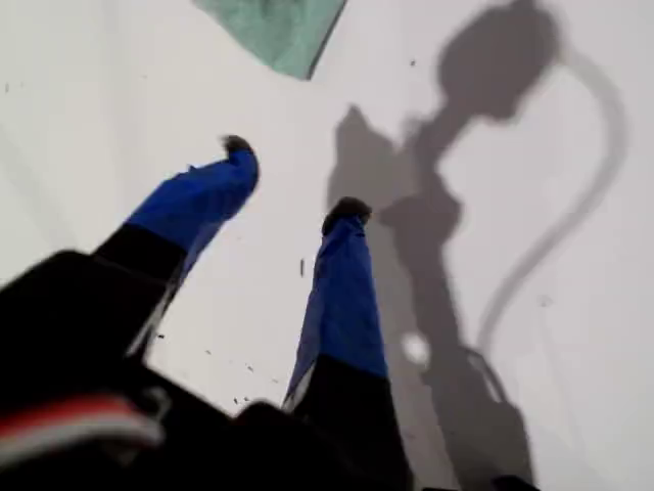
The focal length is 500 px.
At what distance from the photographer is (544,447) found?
0.24 meters

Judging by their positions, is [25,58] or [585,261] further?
[25,58]

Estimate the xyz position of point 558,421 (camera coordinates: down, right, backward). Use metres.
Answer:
(0.081, 0.109, -0.234)

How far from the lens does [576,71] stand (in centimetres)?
22.0

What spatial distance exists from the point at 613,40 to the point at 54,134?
1.058 ft

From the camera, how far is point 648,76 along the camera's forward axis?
20.8 cm

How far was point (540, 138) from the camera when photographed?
0.748 ft

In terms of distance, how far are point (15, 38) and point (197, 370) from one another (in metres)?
0.25

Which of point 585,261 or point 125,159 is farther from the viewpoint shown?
point 125,159

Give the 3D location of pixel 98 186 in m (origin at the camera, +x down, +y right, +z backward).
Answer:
(-0.038, -0.146, -0.327)

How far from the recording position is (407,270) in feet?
0.84

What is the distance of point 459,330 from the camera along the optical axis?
25.0cm

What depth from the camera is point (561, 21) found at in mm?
218

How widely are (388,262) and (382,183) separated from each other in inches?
1.61

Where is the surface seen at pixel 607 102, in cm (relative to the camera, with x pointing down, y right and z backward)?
(-6.1, 12.1, -21.6)

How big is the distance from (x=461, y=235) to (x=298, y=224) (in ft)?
0.28

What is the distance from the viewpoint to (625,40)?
209 millimetres

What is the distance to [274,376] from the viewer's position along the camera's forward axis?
292 millimetres

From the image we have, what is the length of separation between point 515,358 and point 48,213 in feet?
1.01

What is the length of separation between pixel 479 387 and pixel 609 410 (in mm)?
56

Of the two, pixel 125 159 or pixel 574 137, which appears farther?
pixel 125 159
